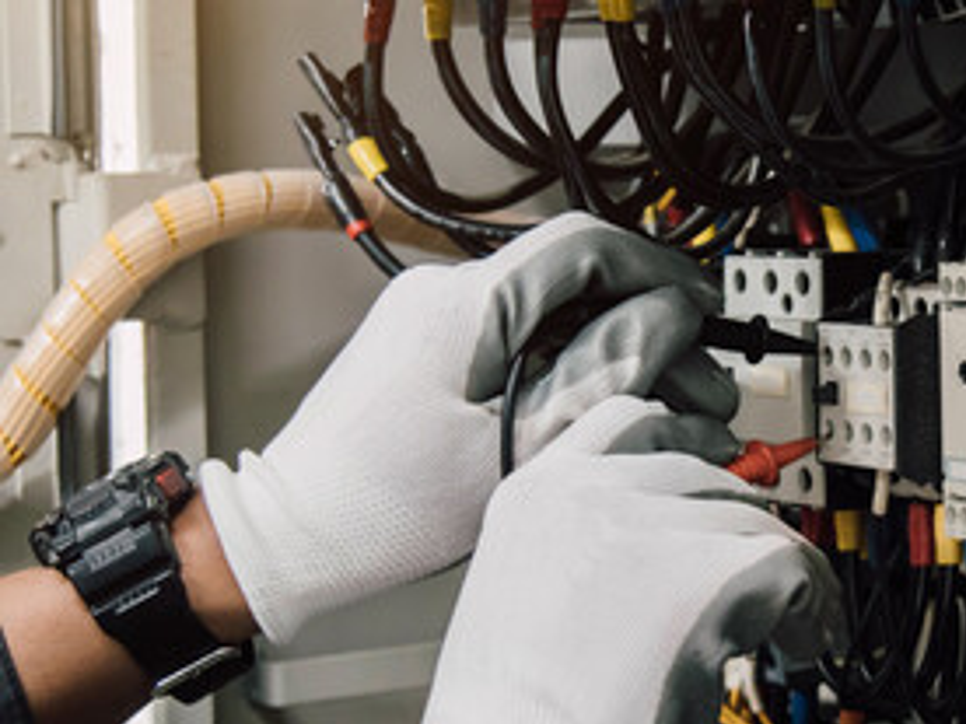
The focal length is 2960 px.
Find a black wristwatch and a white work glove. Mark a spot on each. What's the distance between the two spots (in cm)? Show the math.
Black wristwatch: pixel (138, 575), depth ≈ 99.2 cm
White work glove: pixel (442, 410), depth ≈ 96.7 cm
Gap in the image plane ≈ 11.9 cm
Depth gap = 99.2 − 96.7 = 2.5 cm
Distance = √(gap in the image plane² + depth gap²) = √(11.9² + 2.5²) = 12.2 cm
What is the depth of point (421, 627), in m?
1.30
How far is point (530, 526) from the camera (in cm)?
90.4
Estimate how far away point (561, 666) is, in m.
0.89
